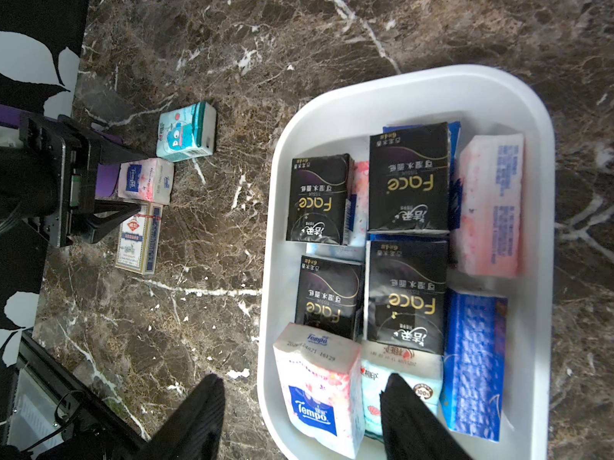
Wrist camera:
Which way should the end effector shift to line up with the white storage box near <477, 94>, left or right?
right

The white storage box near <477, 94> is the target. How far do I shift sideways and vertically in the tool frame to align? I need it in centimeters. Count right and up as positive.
10.3, 9.0

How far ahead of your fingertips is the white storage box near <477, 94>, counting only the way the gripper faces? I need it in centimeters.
10.8

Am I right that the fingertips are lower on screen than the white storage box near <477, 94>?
yes

